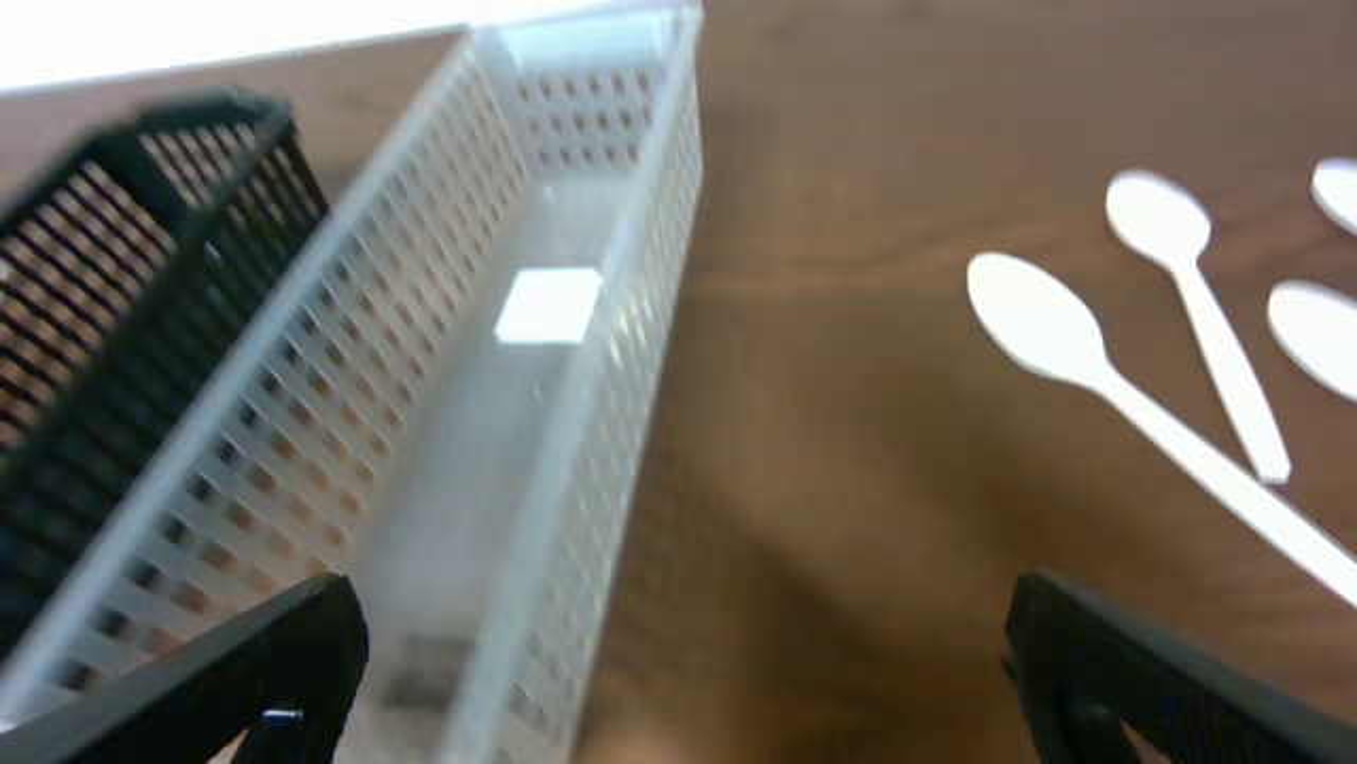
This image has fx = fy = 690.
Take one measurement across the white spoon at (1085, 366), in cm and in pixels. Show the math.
Actual size ≈ 16.0 cm
Endpoints: (972, 259), (1293, 562)
Size in the image = √((1293 − 972)² + (562 − 259)²) = 441 px
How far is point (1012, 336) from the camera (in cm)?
28.5
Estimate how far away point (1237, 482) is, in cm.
23.1
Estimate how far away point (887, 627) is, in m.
0.22
